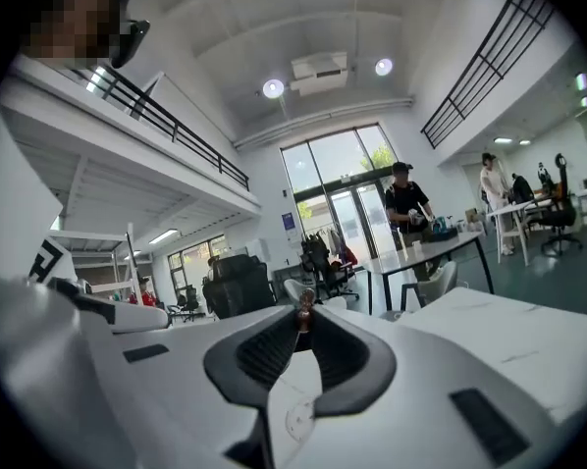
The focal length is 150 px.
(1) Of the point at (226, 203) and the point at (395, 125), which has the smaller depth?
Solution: The point at (226, 203) is closer.
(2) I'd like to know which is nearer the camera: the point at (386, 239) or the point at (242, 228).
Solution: Closer: the point at (386, 239)
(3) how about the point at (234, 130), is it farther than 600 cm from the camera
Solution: nope
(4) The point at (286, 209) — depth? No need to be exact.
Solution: Estimated at 404 cm.
